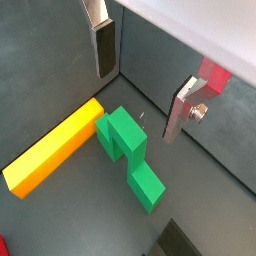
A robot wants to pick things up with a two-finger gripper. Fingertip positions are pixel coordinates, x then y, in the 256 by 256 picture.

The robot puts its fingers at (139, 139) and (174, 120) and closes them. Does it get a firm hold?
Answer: No

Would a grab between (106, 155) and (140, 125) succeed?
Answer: Yes

